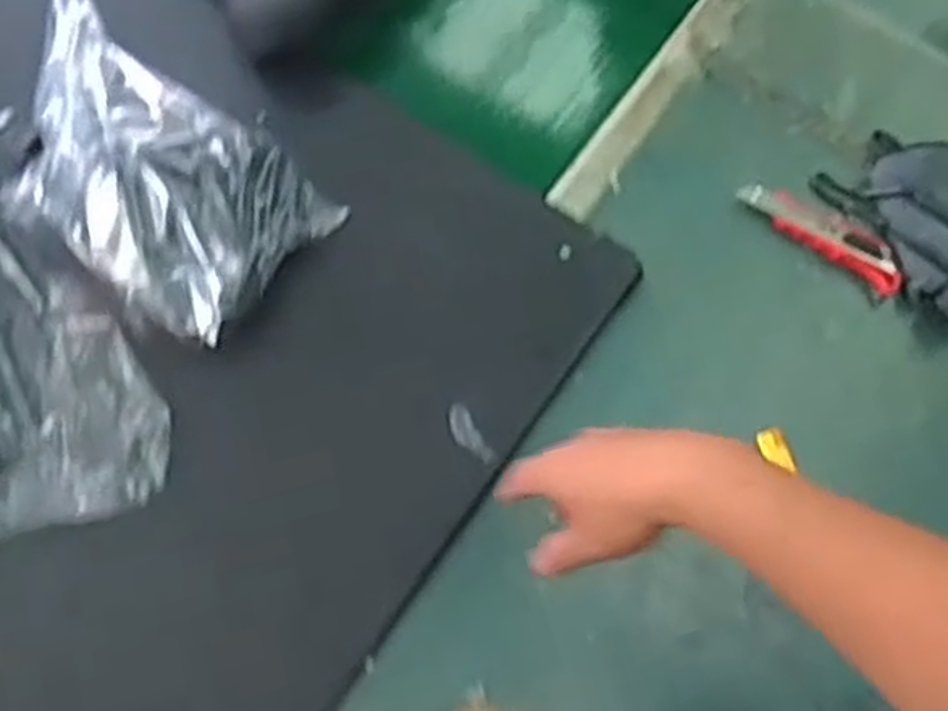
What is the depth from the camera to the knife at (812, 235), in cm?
100.0
